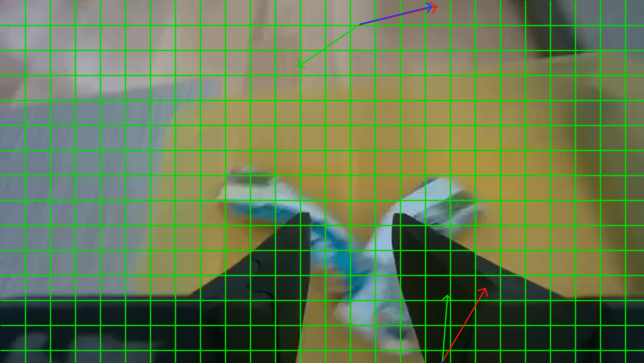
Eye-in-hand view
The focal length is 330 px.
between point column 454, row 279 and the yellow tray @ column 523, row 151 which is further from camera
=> the yellow tray @ column 523, row 151
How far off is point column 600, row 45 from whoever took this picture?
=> 0.233 m
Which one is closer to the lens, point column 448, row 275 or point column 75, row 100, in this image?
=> point column 448, row 275
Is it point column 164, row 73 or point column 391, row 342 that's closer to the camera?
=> point column 391, row 342
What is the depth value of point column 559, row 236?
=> 0.186 m
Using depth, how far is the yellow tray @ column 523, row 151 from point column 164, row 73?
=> 0.305 m
